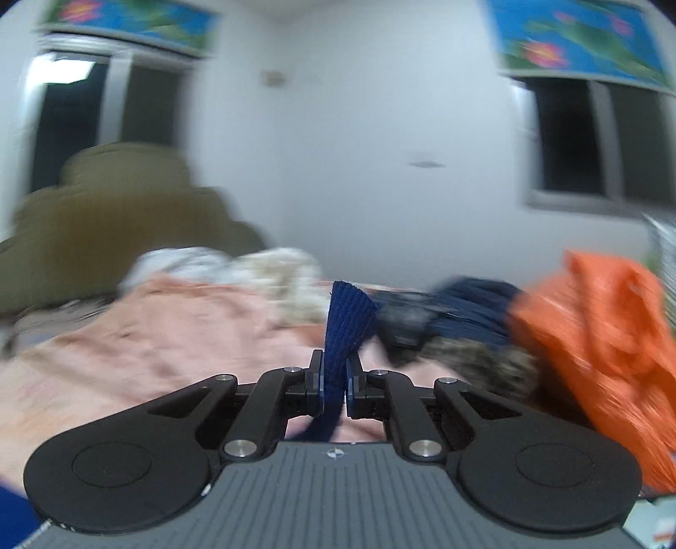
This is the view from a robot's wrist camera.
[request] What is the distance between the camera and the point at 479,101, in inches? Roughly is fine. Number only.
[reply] 53
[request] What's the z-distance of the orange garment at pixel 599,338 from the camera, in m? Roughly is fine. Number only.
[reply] 0.26
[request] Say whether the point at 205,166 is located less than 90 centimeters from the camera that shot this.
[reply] nope
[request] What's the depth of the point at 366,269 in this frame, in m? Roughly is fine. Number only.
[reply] 1.91
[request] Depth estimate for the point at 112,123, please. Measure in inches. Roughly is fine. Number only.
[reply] 48
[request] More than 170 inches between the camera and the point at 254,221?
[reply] nope
